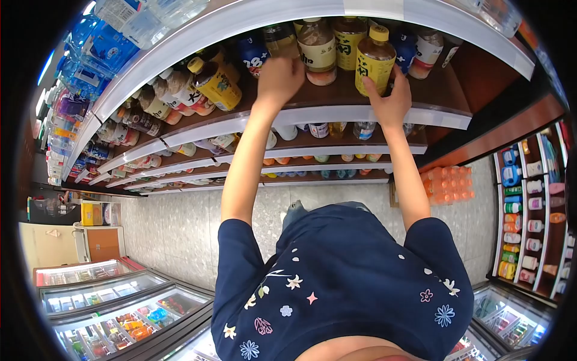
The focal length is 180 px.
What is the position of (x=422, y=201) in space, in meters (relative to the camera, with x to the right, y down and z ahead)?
(0.263, 0.019, 0.328)

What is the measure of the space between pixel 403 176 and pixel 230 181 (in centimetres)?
33.8

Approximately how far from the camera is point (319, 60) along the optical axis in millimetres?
269

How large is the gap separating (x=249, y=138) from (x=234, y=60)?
0.809 feet

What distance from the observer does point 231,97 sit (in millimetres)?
345

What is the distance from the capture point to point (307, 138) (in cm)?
68.0

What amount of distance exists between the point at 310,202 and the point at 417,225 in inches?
46.19

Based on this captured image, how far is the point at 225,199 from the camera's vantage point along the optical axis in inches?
12.35

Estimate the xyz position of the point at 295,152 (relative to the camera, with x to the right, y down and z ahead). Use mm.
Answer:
(-19, -206, 919)

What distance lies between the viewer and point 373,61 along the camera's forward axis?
0.219 metres

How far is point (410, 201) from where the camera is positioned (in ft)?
1.082

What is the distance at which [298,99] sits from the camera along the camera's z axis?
36.2cm

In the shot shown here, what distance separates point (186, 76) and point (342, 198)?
4.513ft

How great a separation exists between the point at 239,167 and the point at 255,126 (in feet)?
0.238

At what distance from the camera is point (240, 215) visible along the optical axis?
0.319 metres

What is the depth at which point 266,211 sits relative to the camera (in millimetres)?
1578

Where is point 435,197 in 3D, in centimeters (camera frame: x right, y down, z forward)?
(66.0, 2.2, 71.6)
